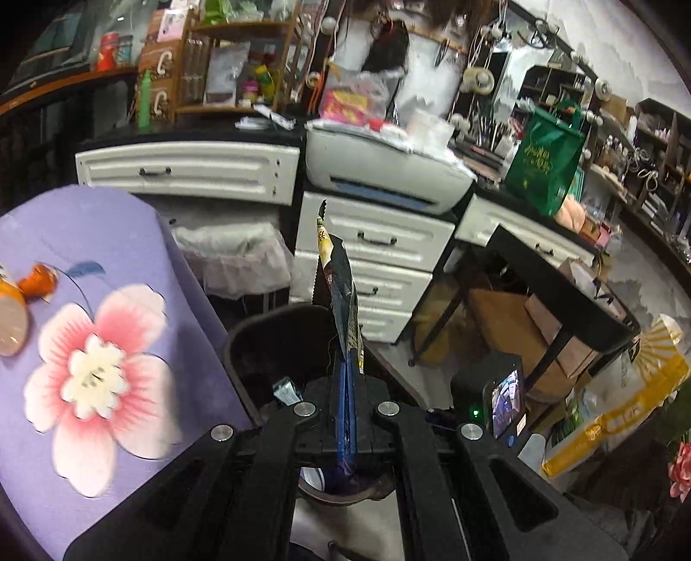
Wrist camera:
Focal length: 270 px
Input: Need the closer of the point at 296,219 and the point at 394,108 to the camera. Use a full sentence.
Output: Between the point at 296,219 and the point at 394,108, the one that comes first in depth is the point at 296,219.
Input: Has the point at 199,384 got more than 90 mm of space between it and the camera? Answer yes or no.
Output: Yes
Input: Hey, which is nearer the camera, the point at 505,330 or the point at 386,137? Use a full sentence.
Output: In this photo, of the point at 505,330 and the point at 386,137, the one closer to the camera is the point at 386,137.
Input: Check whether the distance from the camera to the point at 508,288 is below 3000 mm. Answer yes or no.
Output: Yes
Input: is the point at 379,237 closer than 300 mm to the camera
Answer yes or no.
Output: No
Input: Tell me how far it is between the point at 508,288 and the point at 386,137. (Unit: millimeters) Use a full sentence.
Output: In the real scene, the point at 508,288 and the point at 386,137 are separated by 958 mm, point to point.
